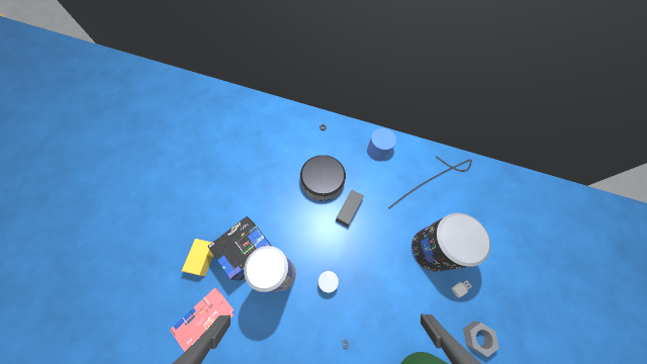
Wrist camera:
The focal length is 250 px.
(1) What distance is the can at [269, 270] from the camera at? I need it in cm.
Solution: 29.6 cm
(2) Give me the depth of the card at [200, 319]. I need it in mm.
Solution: 390 mm
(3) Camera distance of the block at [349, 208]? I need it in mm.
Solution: 448 mm
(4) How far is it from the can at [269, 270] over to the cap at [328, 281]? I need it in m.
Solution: 0.133 m
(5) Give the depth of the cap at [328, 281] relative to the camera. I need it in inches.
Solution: 15.5 in
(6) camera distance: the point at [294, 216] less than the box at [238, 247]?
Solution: nope
